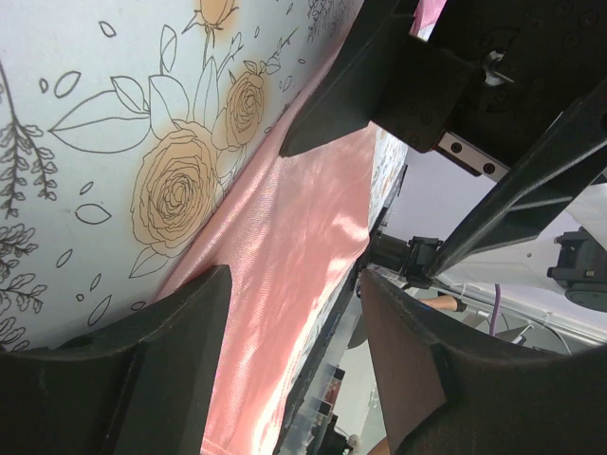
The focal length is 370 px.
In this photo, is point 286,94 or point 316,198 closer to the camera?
point 286,94

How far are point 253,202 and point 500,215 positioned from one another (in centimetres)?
9.8

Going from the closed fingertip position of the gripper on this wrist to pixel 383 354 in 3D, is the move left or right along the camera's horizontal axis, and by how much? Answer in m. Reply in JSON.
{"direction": "right", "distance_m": 0.027}

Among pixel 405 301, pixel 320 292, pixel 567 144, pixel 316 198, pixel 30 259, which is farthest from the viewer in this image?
pixel 320 292

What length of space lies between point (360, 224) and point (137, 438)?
31.5cm

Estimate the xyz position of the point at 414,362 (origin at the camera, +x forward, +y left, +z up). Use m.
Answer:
(0.082, -0.026, -0.029)

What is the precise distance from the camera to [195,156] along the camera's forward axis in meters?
0.114

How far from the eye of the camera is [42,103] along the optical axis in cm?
6.6

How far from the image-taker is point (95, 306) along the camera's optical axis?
0.310 ft

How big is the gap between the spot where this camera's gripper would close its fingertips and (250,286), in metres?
0.044

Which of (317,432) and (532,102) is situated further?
(317,432)

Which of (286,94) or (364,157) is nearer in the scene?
(286,94)

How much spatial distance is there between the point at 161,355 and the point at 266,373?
0.651ft

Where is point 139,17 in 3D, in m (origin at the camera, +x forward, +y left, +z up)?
(0.079, 0.034, 0.046)

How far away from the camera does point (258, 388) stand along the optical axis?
0.251 metres

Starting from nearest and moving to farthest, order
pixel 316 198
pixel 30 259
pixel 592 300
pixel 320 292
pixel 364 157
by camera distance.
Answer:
pixel 30 259 < pixel 316 198 < pixel 364 157 < pixel 320 292 < pixel 592 300

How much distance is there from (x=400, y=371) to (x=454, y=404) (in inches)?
1.23

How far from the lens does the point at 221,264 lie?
14.6 centimetres

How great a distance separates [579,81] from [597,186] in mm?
163

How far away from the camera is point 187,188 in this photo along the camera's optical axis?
0.377ft

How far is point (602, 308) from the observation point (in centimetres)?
42.7

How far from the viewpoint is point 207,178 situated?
124 mm

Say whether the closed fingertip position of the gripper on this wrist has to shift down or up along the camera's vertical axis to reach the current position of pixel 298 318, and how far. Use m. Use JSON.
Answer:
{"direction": "down", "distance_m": 0.053}

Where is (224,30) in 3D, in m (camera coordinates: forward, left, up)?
(0.107, 0.021, 0.058)

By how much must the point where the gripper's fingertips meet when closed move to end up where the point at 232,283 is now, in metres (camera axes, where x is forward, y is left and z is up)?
(0.017, 0.027, -0.006)

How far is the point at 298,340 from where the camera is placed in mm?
324
